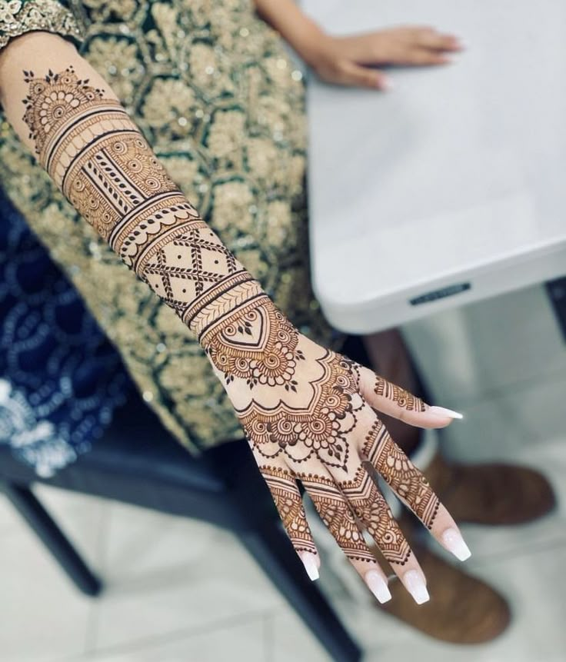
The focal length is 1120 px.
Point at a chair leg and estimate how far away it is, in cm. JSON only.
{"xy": [300, 590], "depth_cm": 111.0}
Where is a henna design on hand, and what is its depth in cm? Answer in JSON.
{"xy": [234, 328], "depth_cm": 72.6}
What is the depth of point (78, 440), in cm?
104.6
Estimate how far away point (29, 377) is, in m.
1.039
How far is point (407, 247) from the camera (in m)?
0.824
